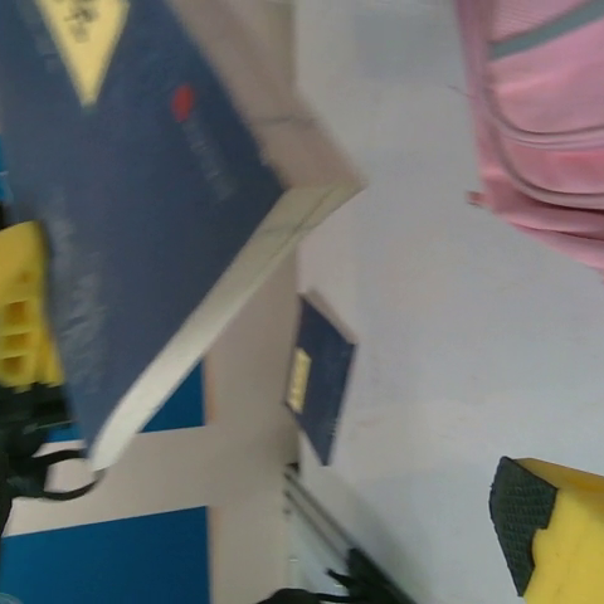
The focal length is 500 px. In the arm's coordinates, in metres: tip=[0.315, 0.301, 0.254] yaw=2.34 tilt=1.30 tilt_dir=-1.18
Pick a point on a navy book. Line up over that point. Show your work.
Navy book: at (132, 227)
Where the gripper would land: right of the picture
Offset right in the picture ≈ -0.035 m
Offset up in the picture ≈ 0.048 m
Picture right, in the arm's axes = (cos(yaw), sin(yaw)) = (cos(2.34), sin(2.34)) = (-0.696, 0.718)
Picture up, in the arm's axes = (-sin(yaw), cos(yaw)) = (-0.718, -0.696)
Move = offset right × picture right + offset up × picture up = -0.035 × (-0.696, 0.718) + 0.048 × (-0.718, -0.696) = (-0.010, -0.059) m
New position = tip + move = (0.315, 0.301) + (-0.010, -0.059) = (0.305, 0.242) m
Length of the move = √((-0.010)² + (-0.059)²) = 0.060 m
Lined up already (within 0.02 m)? 0.060 ≥ 0.02, so no
